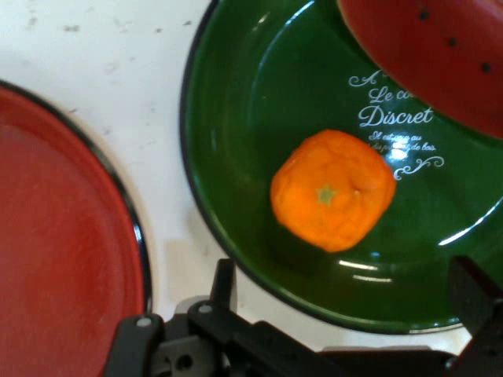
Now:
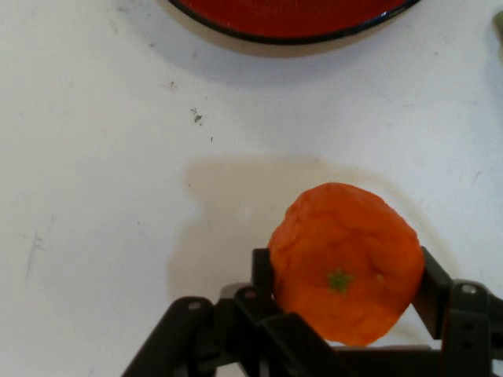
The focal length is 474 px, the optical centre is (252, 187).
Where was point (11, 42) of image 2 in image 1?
out of view
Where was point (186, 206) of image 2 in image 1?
out of view
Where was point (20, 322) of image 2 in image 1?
out of view
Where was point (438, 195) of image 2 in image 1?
out of view
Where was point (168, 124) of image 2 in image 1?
out of view
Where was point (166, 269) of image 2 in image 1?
out of view
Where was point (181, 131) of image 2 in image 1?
out of view
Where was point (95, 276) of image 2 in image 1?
out of view
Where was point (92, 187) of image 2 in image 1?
out of view
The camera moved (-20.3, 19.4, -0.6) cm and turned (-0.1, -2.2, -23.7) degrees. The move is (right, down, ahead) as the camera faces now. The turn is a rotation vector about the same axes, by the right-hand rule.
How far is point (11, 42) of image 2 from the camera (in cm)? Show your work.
Match in image 1: out of view, so can't triangulate
Estimated depth ≈ 35.6 cm
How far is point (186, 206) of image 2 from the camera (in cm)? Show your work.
Match in image 1: out of view, so can't triangulate
Estimated depth ≈ 32.9 cm
